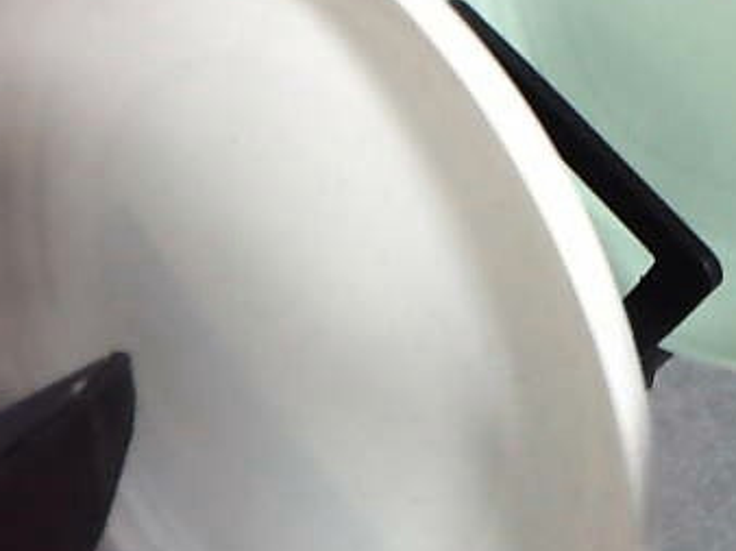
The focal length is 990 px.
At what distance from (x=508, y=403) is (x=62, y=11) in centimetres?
12.1

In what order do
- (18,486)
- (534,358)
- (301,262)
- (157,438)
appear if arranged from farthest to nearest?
(157,438) → (301,262) → (534,358) → (18,486)

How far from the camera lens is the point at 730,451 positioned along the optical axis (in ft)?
1.016

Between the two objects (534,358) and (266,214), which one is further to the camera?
(266,214)

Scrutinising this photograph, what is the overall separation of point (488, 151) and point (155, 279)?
103 mm

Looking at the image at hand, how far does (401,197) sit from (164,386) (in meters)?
0.089

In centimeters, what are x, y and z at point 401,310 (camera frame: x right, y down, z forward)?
(0.6, 0.6, 17.2)

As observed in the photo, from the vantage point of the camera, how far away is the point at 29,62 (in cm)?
21.7

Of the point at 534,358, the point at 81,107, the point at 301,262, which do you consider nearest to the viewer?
the point at 534,358

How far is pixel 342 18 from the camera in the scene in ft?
0.520

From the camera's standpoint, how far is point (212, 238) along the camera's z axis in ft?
0.663

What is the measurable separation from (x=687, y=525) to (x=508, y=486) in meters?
0.079

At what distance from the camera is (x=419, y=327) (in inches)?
6.70

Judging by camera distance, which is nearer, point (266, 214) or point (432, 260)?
point (432, 260)

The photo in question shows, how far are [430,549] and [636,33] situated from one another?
0.162 m

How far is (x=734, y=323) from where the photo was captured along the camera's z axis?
0.275m

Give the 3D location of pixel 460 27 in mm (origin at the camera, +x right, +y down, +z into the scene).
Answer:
(12, -34, 132)

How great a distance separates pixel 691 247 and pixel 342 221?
109 mm

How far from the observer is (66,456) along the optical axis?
0.334 feet

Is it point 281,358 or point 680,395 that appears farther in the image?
point 680,395

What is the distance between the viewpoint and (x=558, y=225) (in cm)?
12.3

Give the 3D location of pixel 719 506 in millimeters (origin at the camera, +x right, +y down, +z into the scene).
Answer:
(31, 21, 88)

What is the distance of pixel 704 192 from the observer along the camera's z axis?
275mm
